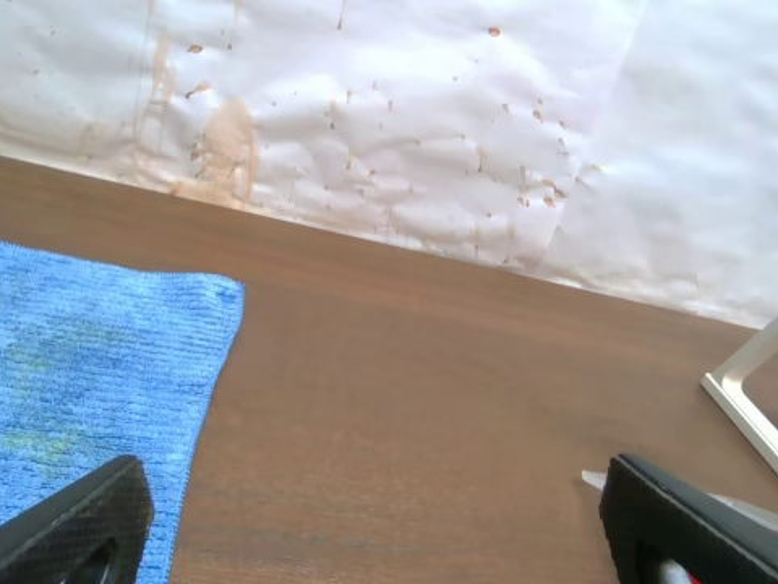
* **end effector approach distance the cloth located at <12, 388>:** 16.1 cm
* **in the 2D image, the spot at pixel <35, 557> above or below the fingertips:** Below
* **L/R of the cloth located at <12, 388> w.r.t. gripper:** Left
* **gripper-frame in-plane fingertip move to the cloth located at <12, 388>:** 21.3 cm left; 10.9 cm down
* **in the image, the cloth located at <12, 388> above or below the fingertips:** Above
